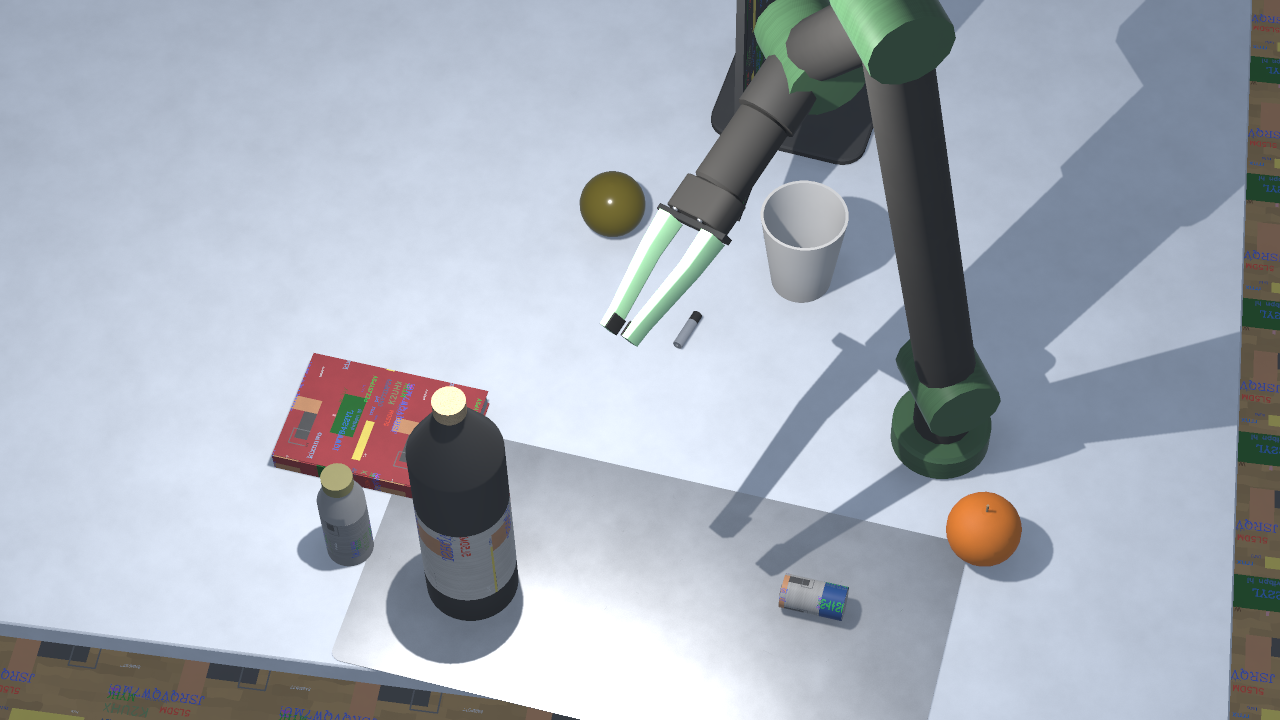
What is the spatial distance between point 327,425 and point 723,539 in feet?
1.335

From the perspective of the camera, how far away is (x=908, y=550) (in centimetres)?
259.1

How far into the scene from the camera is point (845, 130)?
287.4 cm

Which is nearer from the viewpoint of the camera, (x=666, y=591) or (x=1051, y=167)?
(x=666, y=591)

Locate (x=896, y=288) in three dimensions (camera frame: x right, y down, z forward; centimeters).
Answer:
(26.3, -7.3, 276.8)

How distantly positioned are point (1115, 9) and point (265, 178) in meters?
0.950

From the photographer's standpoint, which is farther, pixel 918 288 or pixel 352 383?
pixel 352 383

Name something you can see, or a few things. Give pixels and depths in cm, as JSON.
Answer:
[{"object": "cup", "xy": [803, 238], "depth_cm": 277.1}, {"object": "bottle", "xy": [344, 516], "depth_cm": 251.7}]

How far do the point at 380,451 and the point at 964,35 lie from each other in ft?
2.695

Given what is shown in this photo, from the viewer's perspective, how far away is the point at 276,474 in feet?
8.700

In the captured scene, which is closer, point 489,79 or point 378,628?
point 378,628

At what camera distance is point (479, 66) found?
2945 mm

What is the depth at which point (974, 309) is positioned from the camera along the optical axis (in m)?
2.751

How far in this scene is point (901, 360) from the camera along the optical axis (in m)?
2.579

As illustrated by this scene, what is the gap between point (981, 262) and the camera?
2.785 m

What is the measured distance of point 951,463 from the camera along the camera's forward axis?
2.610 meters

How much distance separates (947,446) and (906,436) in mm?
41

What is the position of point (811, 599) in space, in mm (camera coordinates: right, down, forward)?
(161, 225, 2528)
